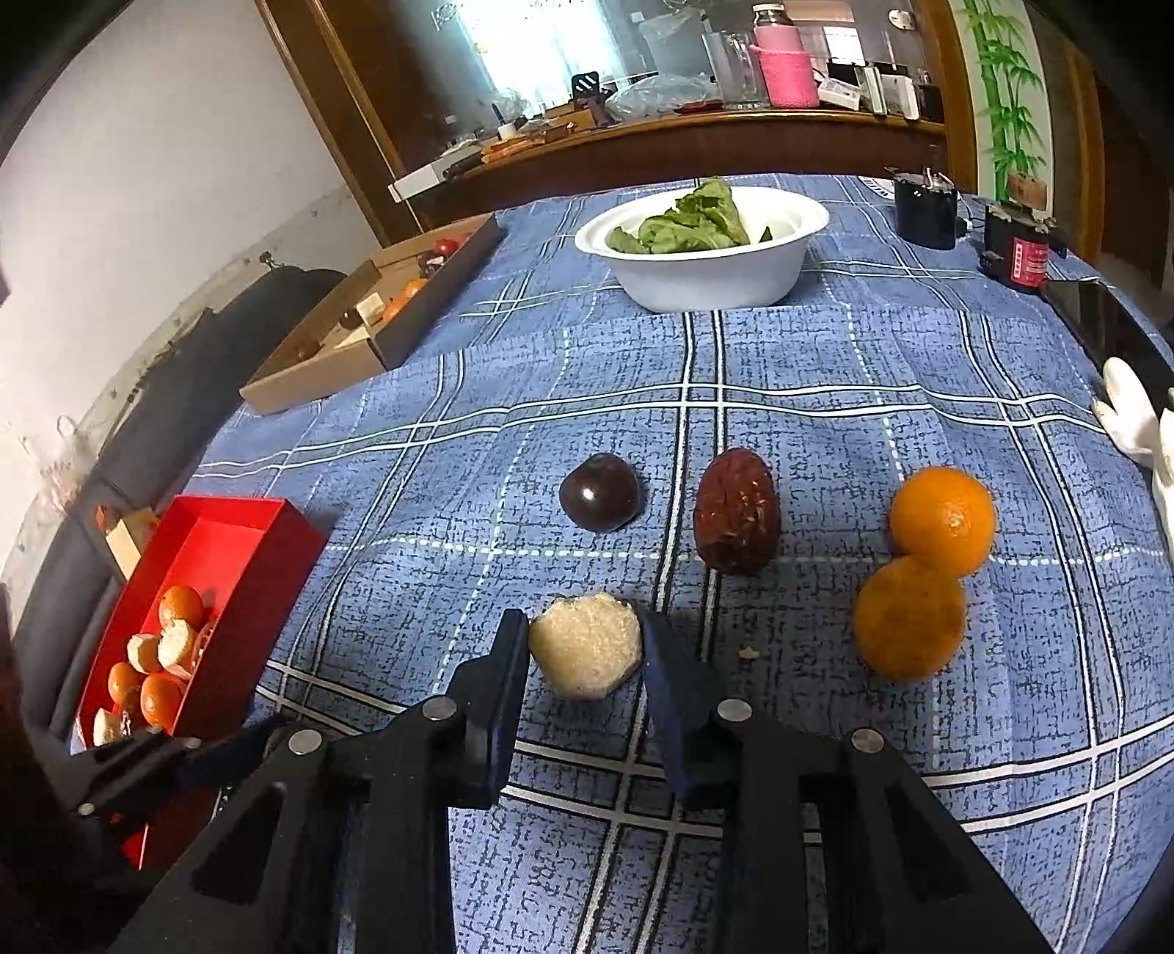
The physical width of the dark fruit at (601, 494) comes out to 2.8 cm.
The depth at the red tray at (246, 574) is 17.0 cm.
